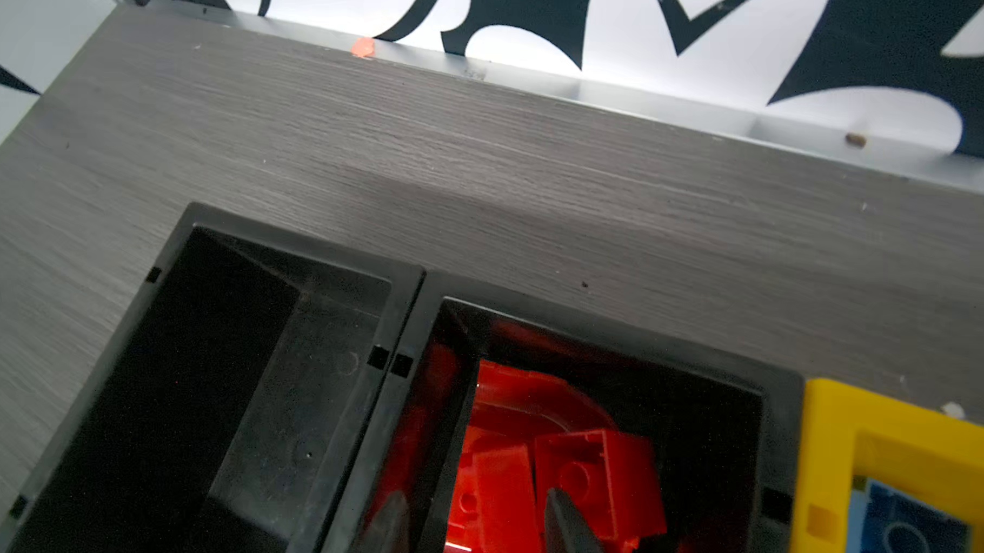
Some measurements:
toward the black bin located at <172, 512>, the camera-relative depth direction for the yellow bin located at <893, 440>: farther
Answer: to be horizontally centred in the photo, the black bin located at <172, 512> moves right.
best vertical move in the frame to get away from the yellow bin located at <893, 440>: down
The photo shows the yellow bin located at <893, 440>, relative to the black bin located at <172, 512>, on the right.
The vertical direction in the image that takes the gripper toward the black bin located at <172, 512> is down.
